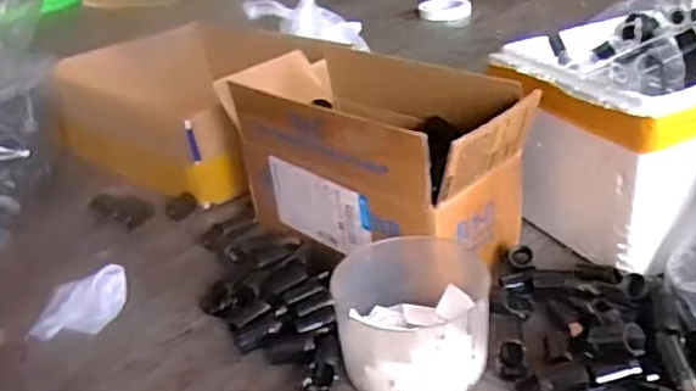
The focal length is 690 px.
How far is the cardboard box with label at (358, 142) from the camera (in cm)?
64.2
